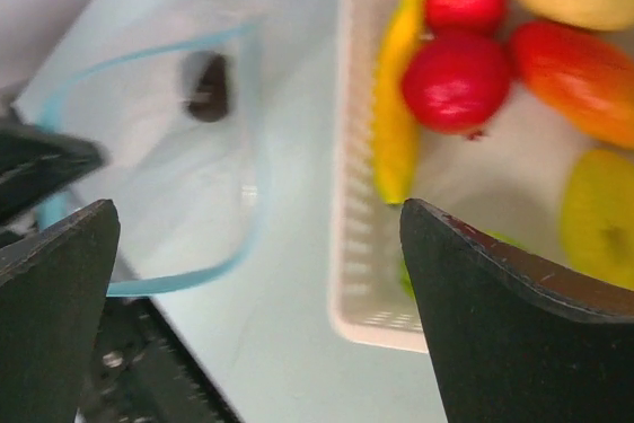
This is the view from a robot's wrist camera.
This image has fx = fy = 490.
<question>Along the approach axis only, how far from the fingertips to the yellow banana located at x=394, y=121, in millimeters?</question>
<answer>167 millimeters.</answer>
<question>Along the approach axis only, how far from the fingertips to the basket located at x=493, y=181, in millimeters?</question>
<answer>130 millimeters.</answer>
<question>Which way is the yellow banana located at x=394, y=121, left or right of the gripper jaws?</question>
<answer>Right.</answer>
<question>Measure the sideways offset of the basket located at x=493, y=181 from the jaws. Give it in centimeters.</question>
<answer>Right: 17.3 centimeters.</answer>
